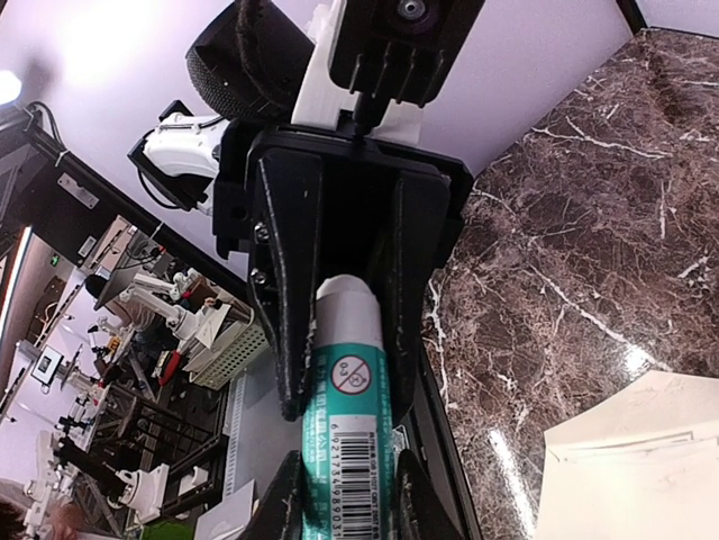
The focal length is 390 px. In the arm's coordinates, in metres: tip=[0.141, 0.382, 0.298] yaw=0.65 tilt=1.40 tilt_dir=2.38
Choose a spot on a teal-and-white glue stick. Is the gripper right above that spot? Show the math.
Teal-and-white glue stick: at (348, 455)
Spot straight below the gripper: (350, 466)
Offset right in the image ≈ 0.011 m
Offset up in the image ≈ -0.005 m (measured parallel to the ground, though from here the point appears above the landing spot)
Image right, in the arm's axes = (cos(yaw), sin(yaw)) = (cos(0.65), sin(0.65)) = (0.796, 0.605)
Image up, in the arm's axes = (-sin(yaw), cos(yaw)) = (-0.605, 0.796)
Move = offset right × image right + offset up × image up = 0.011 × (0.796, 0.605) + (-0.005) × (-0.605, 0.796) = (0.012, 0.003) m
Target = tip + move = (0.141, 0.382) + (0.012, 0.003) = (0.153, 0.385) m
Length of the move = √(0.012² + 0.003²) = 0.012 m
Lined up (within 0.02 m)? 0.012 < 0.02, so yes
